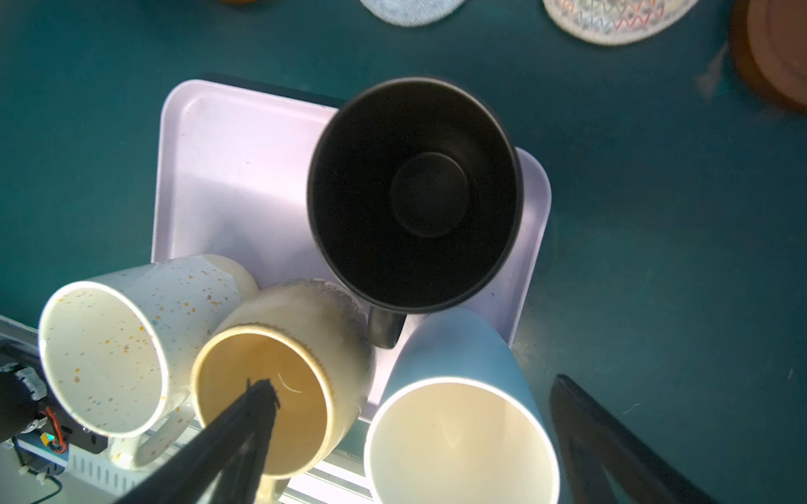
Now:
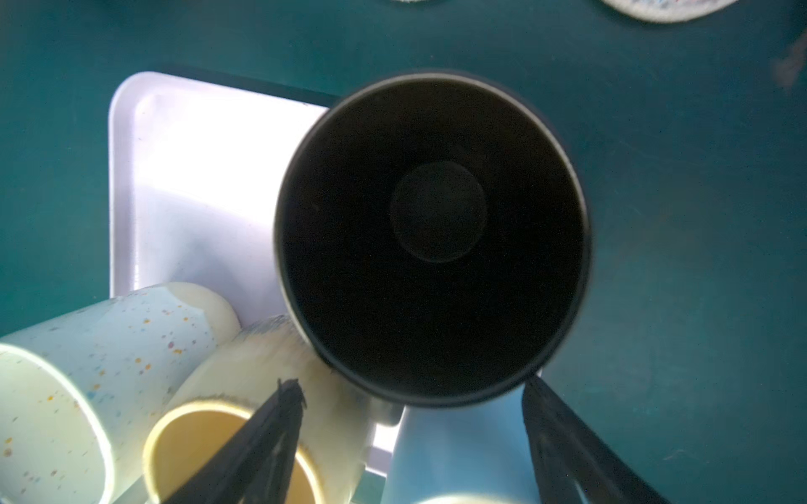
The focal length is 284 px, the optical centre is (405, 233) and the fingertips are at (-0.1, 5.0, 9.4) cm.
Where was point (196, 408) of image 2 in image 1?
[237, 331]
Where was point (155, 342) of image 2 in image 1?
[198, 293]
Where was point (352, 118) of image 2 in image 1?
[361, 113]
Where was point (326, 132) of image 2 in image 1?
[341, 124]
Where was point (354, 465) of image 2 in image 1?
[358, 393]
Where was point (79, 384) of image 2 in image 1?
[146, 313]
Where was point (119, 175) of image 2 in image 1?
[166, 164]
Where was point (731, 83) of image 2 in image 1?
[664, 93]
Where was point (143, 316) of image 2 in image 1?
[188, 274]
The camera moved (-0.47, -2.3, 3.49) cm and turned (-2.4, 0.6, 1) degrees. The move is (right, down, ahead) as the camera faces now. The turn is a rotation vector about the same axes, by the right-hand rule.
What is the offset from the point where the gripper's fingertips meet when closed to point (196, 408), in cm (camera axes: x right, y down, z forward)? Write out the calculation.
Same point in image 1: (237, 331)
Lens distortion: small
With the camera's turn undone = (237, 331) rotated by (2.4, -0.6, -1) degrees = (237, 321)
Disparity in y = 321 - 408 = -87 px
Pixels from centre = 321 - 233 = 88 px
Depth = (focal length × move down - pixels from centre × move ahead) / disparity = (284 × (-2.3) - 88 × 3.49) / (-87) = (-653.2 - 307.12) / (-87) = -960.32 / (-87) = 11.0 cm
Right of the camera ≈ -8.1 cm
Down from the camera ≈ 6.4 cm
Offset = (right, down, depth) - fingertips = (-8.1, 6.4, 11.0) - (-0.1, 5.0, 9.4) = (-8.0, 1.4, 1.6) cm
Between the fingers? no
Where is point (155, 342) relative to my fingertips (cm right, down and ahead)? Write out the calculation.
Same point in image 1: (198, 293)
Lens distortion: small
With the camera's turn undone = (198, 293) rotated by (2.4, -0.6, -1) degrees = (196, 285)
Disparity in y = 285 - 342 = -57 px
Pixels from centre = 285 - 233 = 52 px
Depth = (focal length × move down - pixels from centre × move ahead) / disparity = (284 × (-2.3) - 52 × 3.49) / (-57) = (-653.2 - 181.48) / (-57) = -834.68 / (-57) = 14.6 cm
Right of the camera ≈ -12.9 cm
Down from the camera ≈ 5.3 cm
Offset = (right, down, depth) - fingertips = (-12.9, 5.3, 14.6) - (-0.1, 5.0, 9.4) = (-12.8, 0.3, 5.2) cm
Between the fingers? no
